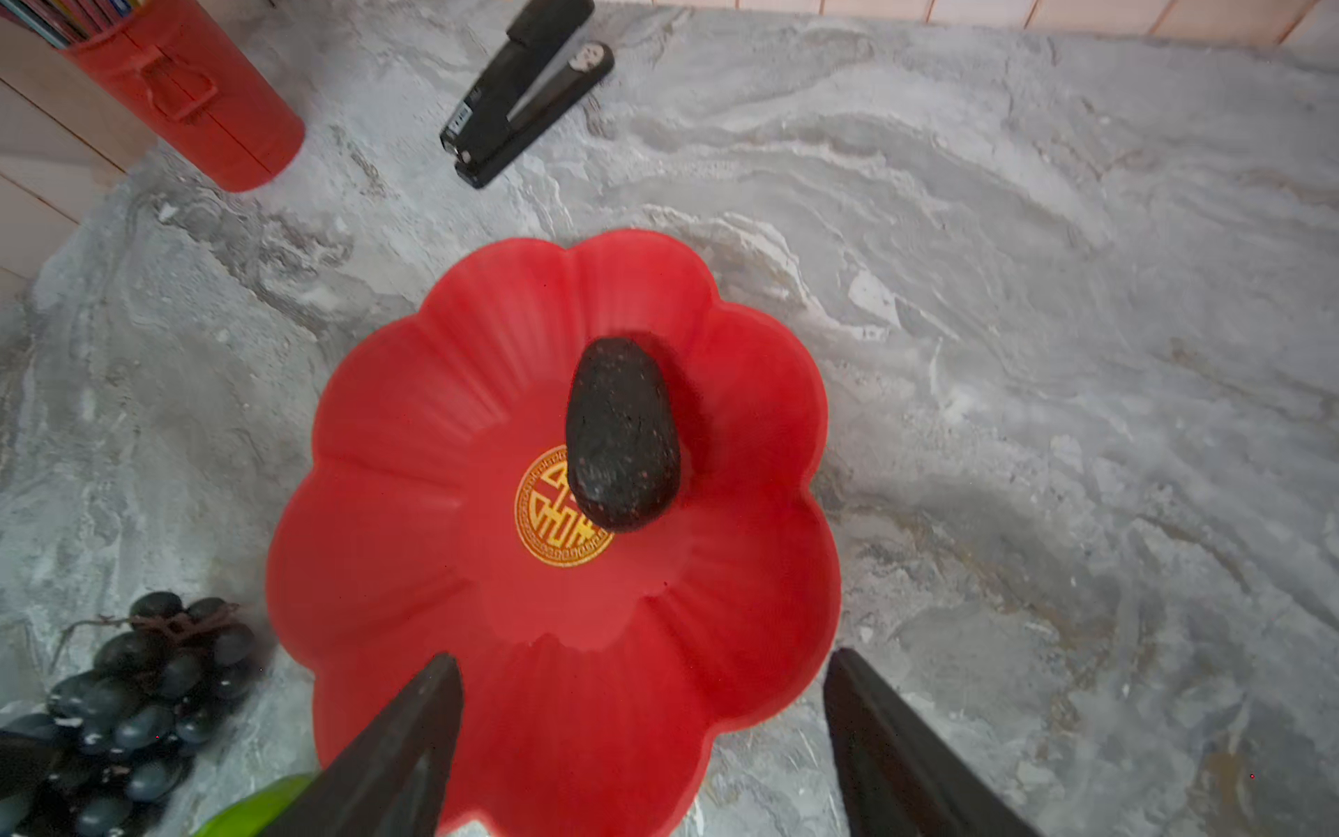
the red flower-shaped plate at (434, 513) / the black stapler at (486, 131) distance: 251 millimeters.
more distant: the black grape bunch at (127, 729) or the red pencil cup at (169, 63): The red pencil cup.
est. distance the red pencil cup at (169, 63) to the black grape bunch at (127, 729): 396 millimeters.
